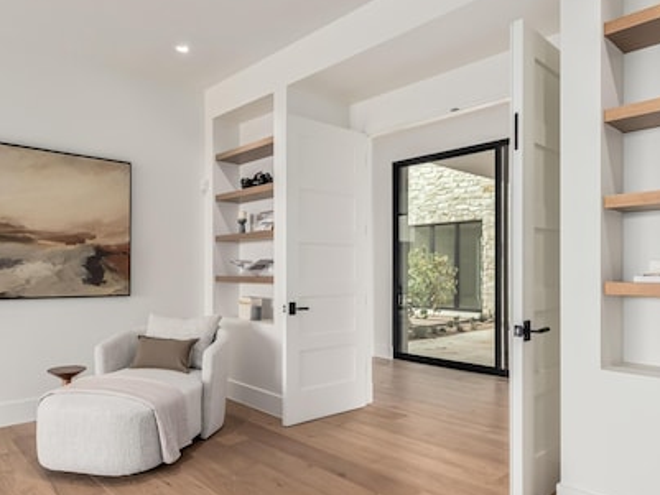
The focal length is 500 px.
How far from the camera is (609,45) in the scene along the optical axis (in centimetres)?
249

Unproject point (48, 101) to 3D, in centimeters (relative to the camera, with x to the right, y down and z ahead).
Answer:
(-227, -117, 387)

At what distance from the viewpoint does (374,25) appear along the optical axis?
3.36 metres

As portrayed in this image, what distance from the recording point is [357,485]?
2.71 meters

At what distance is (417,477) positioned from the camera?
2.85 meters

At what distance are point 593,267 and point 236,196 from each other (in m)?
3.05

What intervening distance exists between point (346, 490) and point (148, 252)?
2.82 m

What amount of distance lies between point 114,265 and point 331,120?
2278mm

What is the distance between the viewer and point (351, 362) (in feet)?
14.0

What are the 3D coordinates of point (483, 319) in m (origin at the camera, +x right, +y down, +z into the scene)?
(1.76, 0.86, 5.95)

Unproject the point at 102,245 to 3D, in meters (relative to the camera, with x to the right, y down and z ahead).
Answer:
(-1.94, -0.01, 4.08)

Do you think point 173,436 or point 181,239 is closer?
point 173,436

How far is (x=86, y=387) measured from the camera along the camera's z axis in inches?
115

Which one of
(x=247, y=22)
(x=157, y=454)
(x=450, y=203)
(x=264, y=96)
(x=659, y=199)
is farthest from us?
(x=450, y=203)

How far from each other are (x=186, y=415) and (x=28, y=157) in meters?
2.36

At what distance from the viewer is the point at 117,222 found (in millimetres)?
4181

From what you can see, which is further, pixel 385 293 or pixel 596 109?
pixel 385 293

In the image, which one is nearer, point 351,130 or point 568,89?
point 568,89

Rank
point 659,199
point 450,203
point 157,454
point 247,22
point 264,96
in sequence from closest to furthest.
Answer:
1. point 659,199
2. point 157,454
3. point 247,22
4. point 264,96
5. point 450,203

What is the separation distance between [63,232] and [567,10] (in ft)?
12.0

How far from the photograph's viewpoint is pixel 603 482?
2.32m

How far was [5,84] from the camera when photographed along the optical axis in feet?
12.0

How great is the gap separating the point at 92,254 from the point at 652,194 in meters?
3.80
